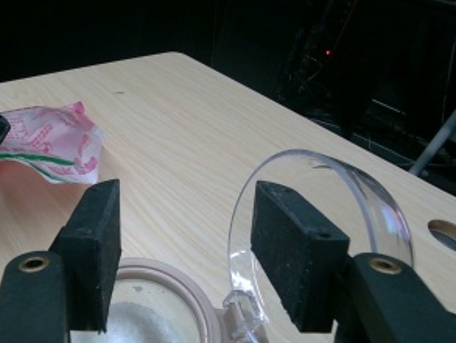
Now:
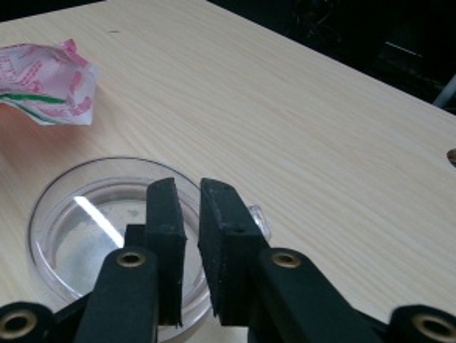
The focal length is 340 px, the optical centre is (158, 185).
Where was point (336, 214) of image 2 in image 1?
hidden
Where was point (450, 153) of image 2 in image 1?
[430, 223]
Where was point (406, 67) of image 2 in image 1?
[392, 123]
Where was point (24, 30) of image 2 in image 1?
[35, 88]
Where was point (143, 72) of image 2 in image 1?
[146, 134]
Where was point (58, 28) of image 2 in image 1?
[67, 88]
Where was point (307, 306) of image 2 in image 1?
on the gripper
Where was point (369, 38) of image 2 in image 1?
[356, 96]
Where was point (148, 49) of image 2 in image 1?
[151, 111]
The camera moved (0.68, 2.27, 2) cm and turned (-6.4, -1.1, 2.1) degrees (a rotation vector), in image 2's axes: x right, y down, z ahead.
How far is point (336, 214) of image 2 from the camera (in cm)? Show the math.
Match in image 1: hidden, so can't triangulate
Depth by eye ≈ 28.2 cm
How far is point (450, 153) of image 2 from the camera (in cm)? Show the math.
Match in image 1: (430, 223)
Lens distortion: small
Without the rotation = (430, 223) rotated by (6.4, 1.1, -2.1) degrees = (440, 175)
Disparity in y = 175 − 153 = 22 px
Pixels from centre = 175 − 185 = -10 px
Depth = (focal length × move down − pixels from centre × move ahead) / disparity = (340 × 2.27 − (-10) × 2) / 22 = (771.8 − (-20)) / 22 = 791.8 / 22 = 36.0 cm
